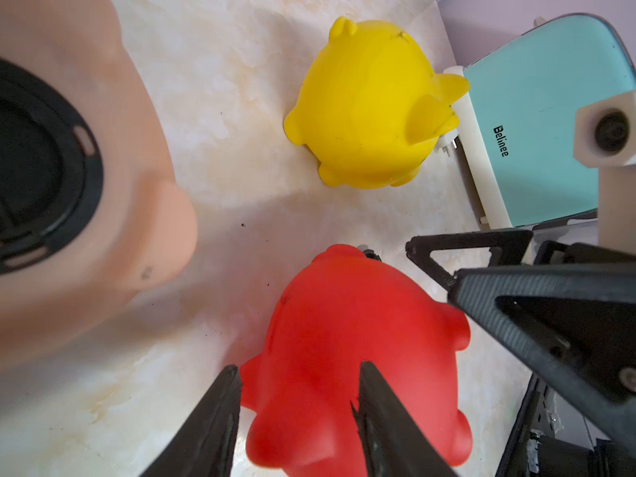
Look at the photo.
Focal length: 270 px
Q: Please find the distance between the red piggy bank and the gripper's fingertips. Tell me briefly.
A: The separation between the fingertips and the red piggy bank measures 3.6 cm.
